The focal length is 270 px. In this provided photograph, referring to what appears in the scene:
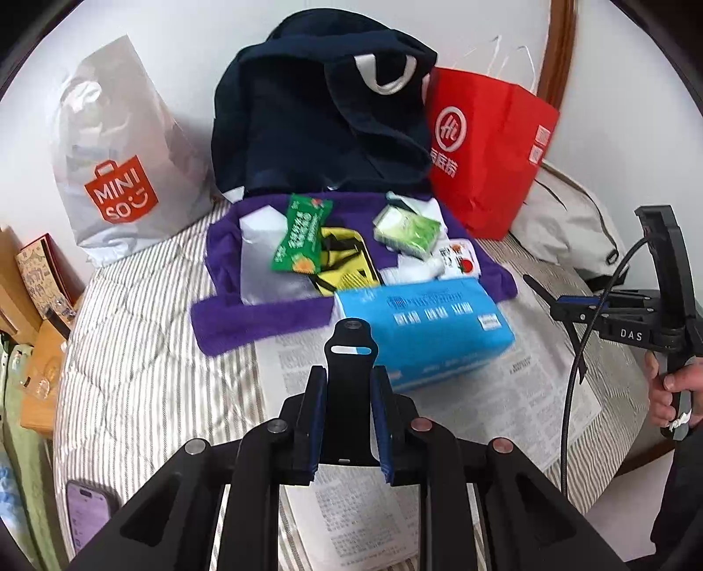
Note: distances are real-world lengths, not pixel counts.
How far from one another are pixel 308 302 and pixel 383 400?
17.0 centimetres

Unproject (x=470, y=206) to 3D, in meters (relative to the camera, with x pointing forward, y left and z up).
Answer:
(0.376, -0.196, 0.156)

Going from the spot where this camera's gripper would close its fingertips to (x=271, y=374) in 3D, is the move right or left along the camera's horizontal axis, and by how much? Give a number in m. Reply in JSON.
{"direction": "left", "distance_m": 0.069}

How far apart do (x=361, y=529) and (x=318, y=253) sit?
10.48 inches

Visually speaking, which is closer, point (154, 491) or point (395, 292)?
point (154, 491)

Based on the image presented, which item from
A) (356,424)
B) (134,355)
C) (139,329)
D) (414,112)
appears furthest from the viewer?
(414,112)

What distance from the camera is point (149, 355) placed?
8.90 inches

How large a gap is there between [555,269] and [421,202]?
0.315 meters

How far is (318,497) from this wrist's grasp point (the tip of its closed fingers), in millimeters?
119

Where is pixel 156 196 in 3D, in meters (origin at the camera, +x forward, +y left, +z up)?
(0.274, 0.257, 0.146)

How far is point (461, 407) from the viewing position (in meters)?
0.227

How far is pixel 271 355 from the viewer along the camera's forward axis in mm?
247

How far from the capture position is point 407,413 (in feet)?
0.266

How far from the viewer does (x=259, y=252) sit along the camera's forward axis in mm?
283

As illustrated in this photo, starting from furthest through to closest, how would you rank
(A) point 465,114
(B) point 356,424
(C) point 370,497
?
(A) point 465,114 → (C) point 370,497 → (B) point 356,424

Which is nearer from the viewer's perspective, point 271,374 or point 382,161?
point 271,374

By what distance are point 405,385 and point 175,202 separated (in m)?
0.381

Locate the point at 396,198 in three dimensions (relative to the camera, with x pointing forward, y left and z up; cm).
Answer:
(36.7, -7.2, 15.5)

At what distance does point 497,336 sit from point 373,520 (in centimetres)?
18.7

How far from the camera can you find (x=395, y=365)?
0.622 feet

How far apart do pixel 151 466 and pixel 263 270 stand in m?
0.227

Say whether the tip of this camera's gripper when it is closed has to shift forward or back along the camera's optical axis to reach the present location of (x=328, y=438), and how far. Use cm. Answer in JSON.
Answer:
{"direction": "back", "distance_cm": 2.9}

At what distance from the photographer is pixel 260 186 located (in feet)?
1.115

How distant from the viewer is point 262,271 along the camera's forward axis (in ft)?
0.889

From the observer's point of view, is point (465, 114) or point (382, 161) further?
point (382, 161)

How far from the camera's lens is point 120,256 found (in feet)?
0.988

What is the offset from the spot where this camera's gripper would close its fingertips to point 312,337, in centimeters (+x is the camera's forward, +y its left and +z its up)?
(13.5, 3.5, 0.3)
